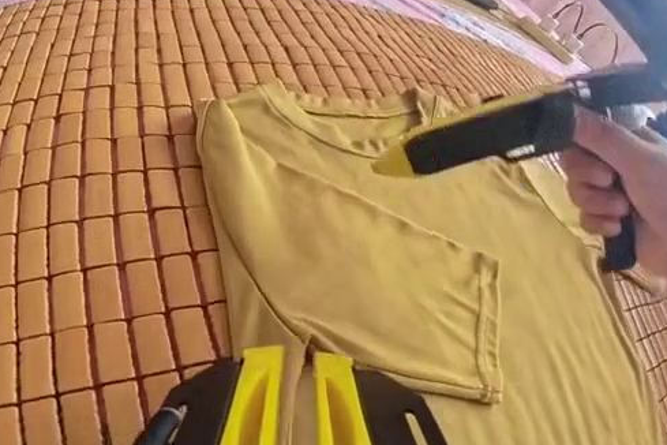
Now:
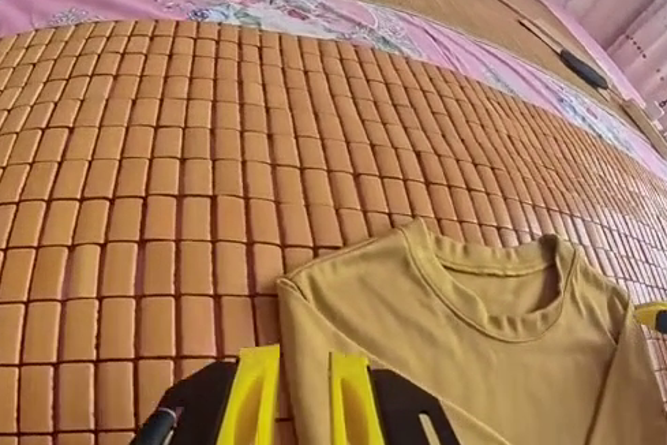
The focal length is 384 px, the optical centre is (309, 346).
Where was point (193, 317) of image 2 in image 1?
[95, 155]
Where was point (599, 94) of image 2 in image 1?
[490, 14]
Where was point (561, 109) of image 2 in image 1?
[441, 21]
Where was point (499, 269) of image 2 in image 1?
[364, 115]
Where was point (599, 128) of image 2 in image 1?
[485, 36]
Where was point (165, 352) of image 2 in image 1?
[74, 178]
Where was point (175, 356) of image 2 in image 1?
[81, 180]
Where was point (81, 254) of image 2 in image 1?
[13, 134]
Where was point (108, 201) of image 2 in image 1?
[34, 103]
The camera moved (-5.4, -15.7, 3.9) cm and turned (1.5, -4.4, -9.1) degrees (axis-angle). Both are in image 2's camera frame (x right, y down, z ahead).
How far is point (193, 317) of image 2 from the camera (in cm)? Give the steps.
In image 1: (95, 155)
Lens distortion: too large to triangulate
Depth ≈ 24.6 cm
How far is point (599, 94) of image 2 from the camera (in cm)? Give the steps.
In image 1: (490, 14)
Lens distortion: too large to triangulate
Depth ≈ 71.1 cm
